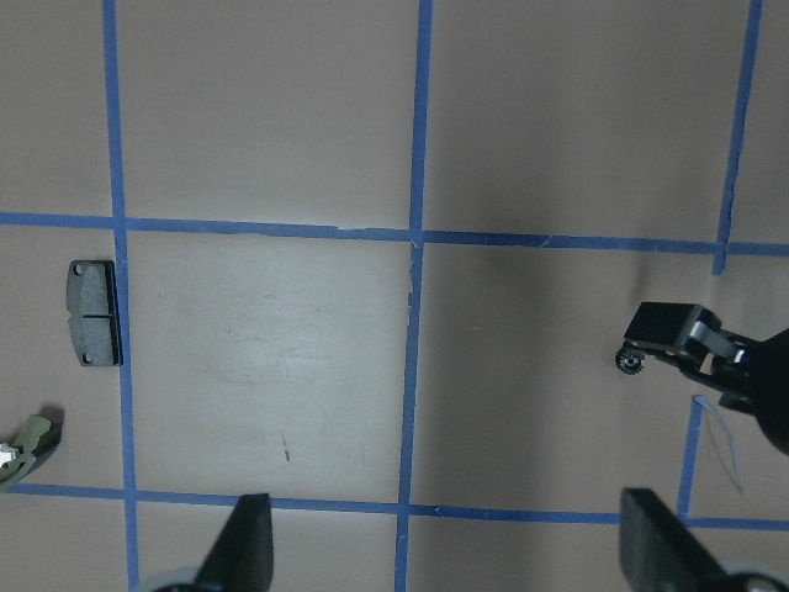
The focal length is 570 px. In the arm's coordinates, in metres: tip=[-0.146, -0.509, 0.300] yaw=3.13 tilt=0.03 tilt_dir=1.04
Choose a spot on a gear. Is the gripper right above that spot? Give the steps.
Gear: at (629, 360)
Where the gripper would land: (422, 314)
Offset right in the picture: about 0.167 m
Offset up in the picture: about -0.040 m
Picture right, in the arm's axes = (cos(yaw), sin(yaw)) = (cos(3.13), sin(3.13)) = (-1.000, 0.012)
Picture up, in the arm's axes = (-sin(yaw), cos(yaw)) = (-0.012, -1.000)
Move = offset right * picture right + offset up * picture up = 0.167 * (-1.000, 0.012) + (-0.040) * (-0.012, -1.000) = (-0.167, 0.042) m
Target = tip + move = (-0.146, -0.509) + (-0.167, 0.042) = (-0.313, -0.467) m
Distance to move = sqrt((-0.167)^2 + 0.042^2) = 0.172 m
Lined up (within 0.02 m)? 0.172 >= 0.02, so no
